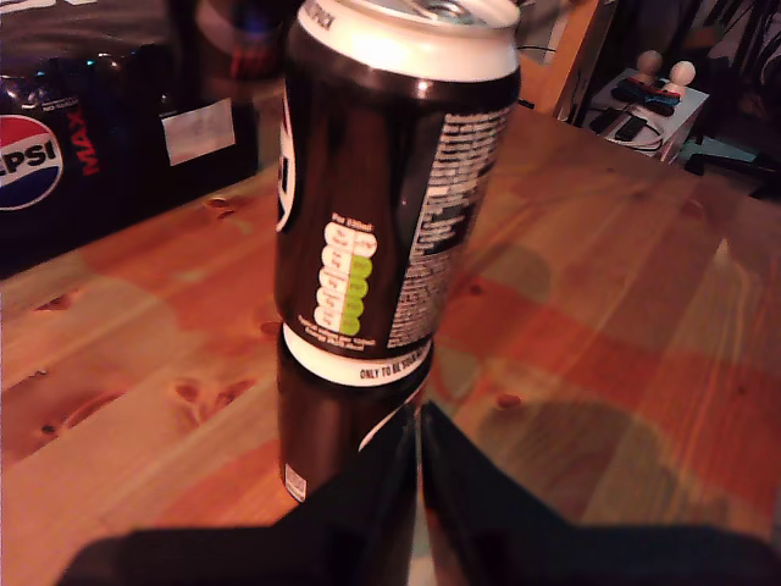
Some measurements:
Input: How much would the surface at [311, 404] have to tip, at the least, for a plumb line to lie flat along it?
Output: 1 degree
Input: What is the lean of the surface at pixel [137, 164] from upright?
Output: 3 degrees
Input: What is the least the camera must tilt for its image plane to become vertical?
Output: 41 degrees
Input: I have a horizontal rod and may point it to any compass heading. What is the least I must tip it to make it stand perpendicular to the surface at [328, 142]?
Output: 0 degrees
